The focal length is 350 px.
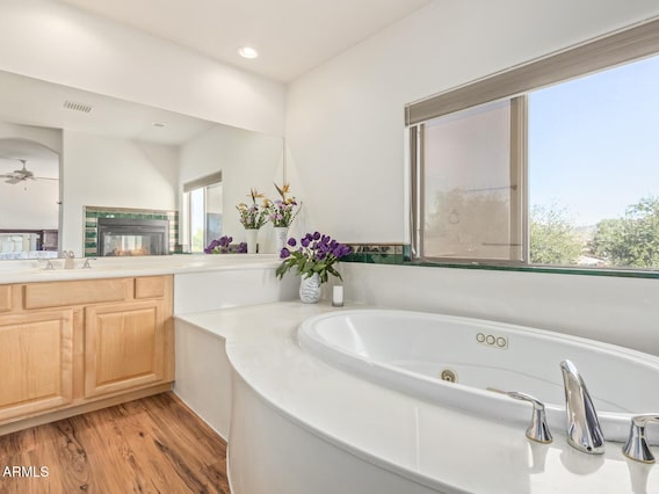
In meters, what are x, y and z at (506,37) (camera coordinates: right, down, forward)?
(0.92, -1.09, 1.83)

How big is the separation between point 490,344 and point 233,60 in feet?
9.04

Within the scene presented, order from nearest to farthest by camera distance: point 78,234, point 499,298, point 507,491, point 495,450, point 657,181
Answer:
point 507,491, point 495,450, point 657,181, point 499,298, point 78,234

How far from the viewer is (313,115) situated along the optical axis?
9.80 ft

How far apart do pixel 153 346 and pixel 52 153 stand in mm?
1333

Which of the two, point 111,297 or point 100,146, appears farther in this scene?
point 100,146

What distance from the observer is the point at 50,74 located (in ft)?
7.06

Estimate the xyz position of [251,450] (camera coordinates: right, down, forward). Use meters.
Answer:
(-0.24, 0.62, 1.09)

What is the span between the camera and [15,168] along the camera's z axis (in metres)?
2.08

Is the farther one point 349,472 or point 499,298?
point 499,298

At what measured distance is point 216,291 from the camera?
2394 mm

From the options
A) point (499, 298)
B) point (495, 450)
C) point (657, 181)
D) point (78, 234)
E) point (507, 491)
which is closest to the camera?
point (507, 491)

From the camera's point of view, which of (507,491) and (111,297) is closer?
(507,491)

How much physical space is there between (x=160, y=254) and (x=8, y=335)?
1006 millimetres

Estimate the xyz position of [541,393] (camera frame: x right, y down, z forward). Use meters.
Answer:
(0.90, 0.62, 1.48)

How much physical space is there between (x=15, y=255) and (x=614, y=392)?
2.96 metres

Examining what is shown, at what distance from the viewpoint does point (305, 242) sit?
108 inches

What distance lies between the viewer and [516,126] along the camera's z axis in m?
1.87

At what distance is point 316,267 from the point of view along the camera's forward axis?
2.57 m

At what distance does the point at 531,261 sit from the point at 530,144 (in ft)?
2.00

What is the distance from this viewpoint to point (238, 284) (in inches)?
98.9

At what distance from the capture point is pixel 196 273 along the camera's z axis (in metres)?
2.30

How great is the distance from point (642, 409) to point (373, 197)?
180cm
